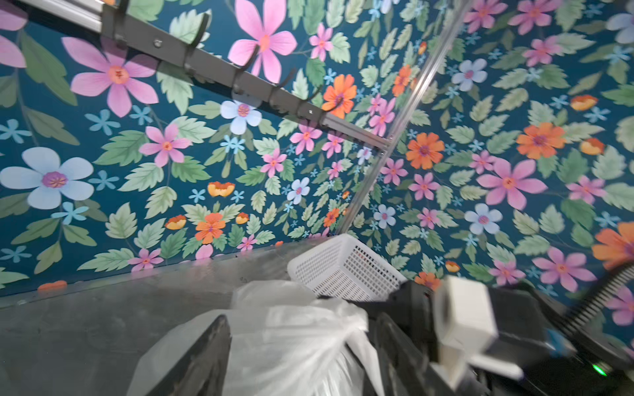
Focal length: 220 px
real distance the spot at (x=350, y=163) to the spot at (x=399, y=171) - 21 centimeters
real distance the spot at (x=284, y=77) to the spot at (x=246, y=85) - 10 centimeters
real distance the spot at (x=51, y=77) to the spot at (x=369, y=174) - 84 centimeters
